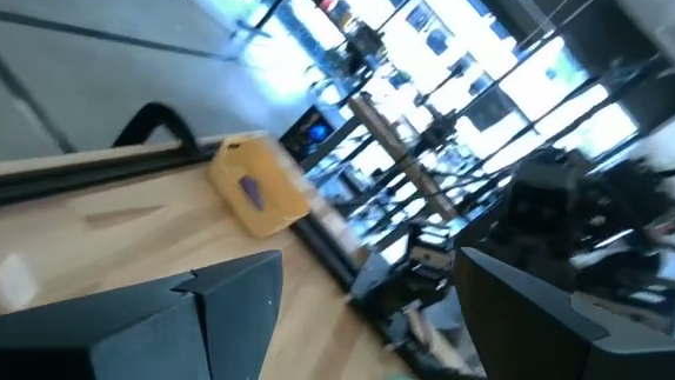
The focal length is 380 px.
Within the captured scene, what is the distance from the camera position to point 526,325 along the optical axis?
7.1 cm

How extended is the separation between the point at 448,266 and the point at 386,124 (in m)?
1.75

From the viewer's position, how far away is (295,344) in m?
0.47

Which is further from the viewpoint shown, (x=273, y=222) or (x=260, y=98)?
(x=260, y=98)

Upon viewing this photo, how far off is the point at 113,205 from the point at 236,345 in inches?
15.76

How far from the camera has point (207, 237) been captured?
482mm

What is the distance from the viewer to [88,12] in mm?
2221

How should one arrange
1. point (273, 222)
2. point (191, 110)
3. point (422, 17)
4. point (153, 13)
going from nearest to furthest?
1. point (273, 222)
2. point (191, 110)
3. point (153, 13)
4. point (422, 17)

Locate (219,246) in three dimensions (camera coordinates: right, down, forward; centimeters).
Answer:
(-15.2, 7.3, 48.6)

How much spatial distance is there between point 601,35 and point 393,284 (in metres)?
4.30

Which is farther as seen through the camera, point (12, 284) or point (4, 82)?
point (4, 82)

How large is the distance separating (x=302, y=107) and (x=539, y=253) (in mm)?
3886

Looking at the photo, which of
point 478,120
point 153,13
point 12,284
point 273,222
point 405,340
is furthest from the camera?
point 478,120

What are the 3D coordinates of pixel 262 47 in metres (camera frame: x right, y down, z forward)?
(-0.838, -1.589, 4.291)

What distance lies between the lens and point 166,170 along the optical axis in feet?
1.65

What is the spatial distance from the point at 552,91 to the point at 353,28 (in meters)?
2.13

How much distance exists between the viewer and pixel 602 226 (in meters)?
0.31

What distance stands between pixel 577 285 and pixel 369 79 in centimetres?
407.8

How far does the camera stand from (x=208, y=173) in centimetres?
56.1

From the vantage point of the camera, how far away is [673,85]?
3793mm

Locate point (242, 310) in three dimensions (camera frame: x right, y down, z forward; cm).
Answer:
(-1.9, 2.4, 7.4)

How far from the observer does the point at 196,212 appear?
19.55 inches
